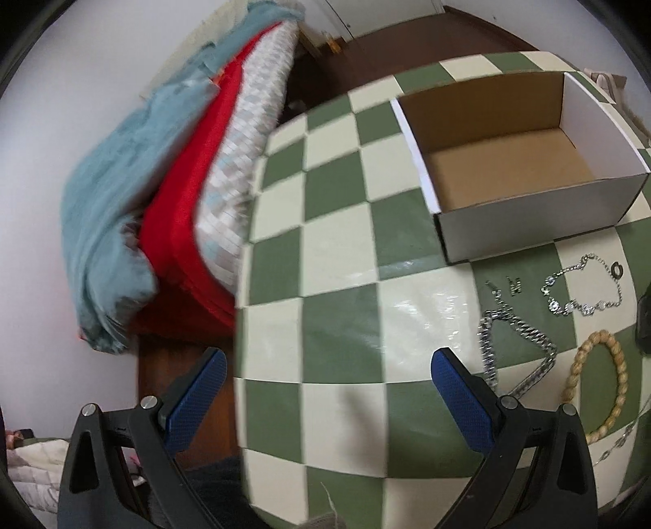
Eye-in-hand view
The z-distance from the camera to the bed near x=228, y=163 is 38 centimeters.
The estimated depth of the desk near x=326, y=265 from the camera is 22 centimeters.
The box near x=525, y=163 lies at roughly 15 centimeters from the camera.
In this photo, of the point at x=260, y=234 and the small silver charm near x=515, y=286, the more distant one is the point at x=260, y=234.
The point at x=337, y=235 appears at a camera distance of 23 centimeters.
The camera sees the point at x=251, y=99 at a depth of 49 centimeters.
